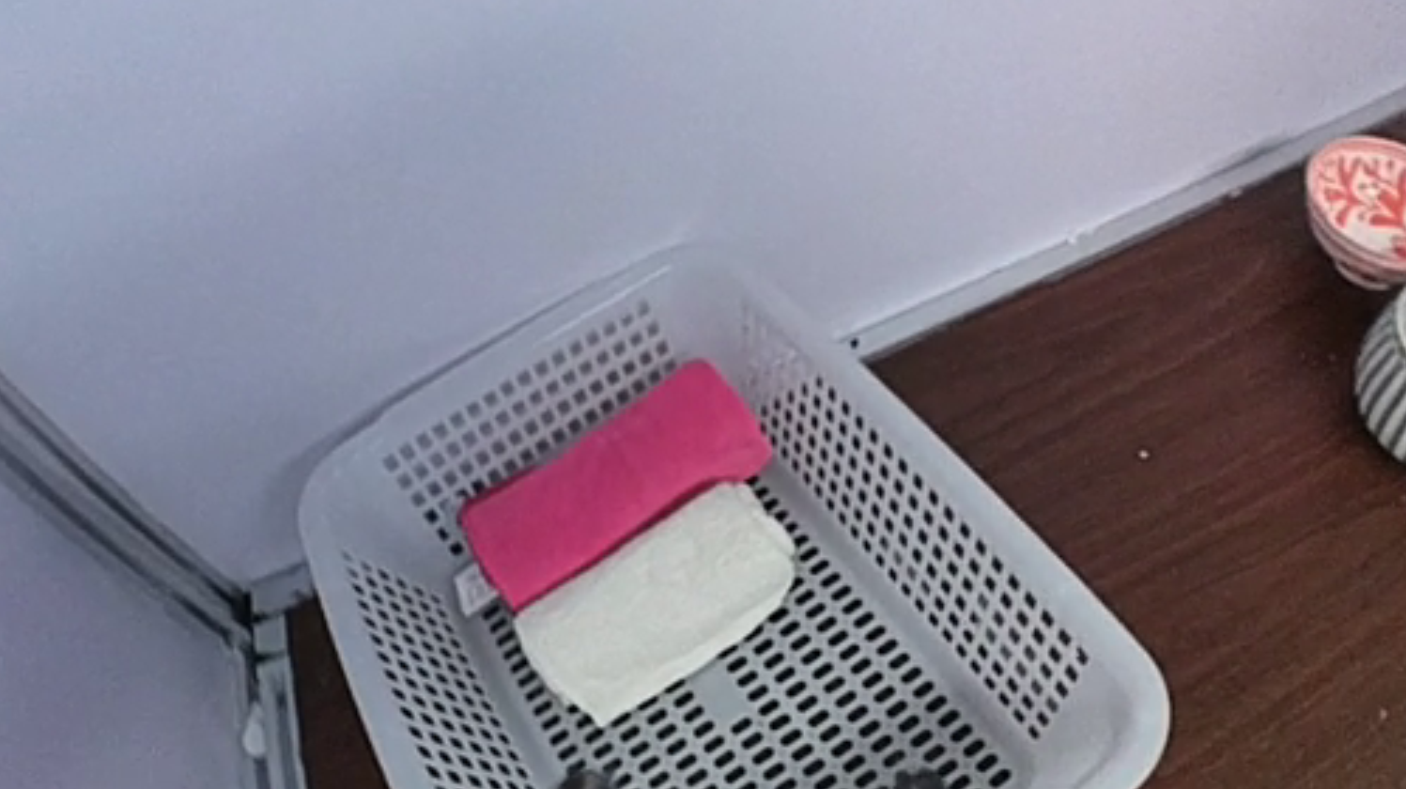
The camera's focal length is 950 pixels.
Operator: In terms of width, is the pink towel located at (x=688, y=438) larger than 2 cm? Answer yes or no.
Robot: Yes.
Operator: which direction does the white slotted basket located at (x=936, y=646) need to be dragged to reach the white towel located at (x=700, y=579), right or left?
Robot: Left.
Operator: in the image, relative to the white slotted basket located at (x=936, y=646), is the pink towel located at (x=688, y=438) left or right?
Robot: Left.
Operator: On the screen, to get to the pink towel located at (x=688, y=438), which vertical direction does the white slotted basket located at (x=936, y=646) need to take?
Robot: Up.
Operator: The pink towel located at (x=688, y=438) remains still. In the picture, must the white towel located at (x=700, y=579) travel down or up to get to it?
Robot: Up.
